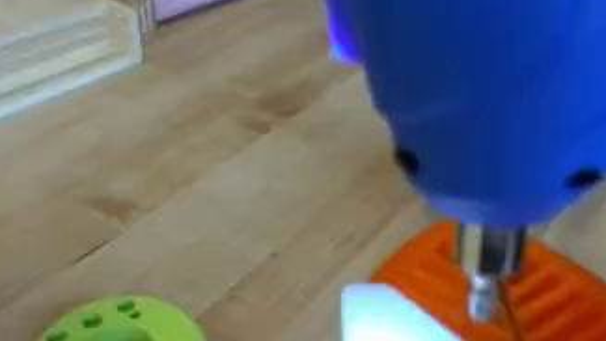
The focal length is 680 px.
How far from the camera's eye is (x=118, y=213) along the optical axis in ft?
1.53

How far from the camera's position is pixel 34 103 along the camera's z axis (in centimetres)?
59.0

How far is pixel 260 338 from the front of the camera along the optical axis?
375 millimetres

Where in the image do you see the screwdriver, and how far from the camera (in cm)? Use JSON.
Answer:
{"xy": [517, 34], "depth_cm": 8.3}

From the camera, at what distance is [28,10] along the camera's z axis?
0.64 m

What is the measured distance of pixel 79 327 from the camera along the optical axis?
1.150 ft

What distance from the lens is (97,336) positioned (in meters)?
0.35

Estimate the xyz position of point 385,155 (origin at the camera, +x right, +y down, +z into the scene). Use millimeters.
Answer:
(65, -11, 539)

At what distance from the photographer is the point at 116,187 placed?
0.49 m

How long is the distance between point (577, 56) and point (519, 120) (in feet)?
0.04

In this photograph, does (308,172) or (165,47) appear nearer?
(308,172)

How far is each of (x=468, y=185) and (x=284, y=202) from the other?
384 millimetres

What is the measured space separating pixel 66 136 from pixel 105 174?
0.224 feet

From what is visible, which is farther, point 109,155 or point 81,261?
point 109,155

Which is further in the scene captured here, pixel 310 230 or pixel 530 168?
pixel 310 230

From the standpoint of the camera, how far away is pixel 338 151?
54.2 cm

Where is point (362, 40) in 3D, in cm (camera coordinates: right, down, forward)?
(0.8, -1.8, 9.7)

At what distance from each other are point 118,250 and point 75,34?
0.27 m
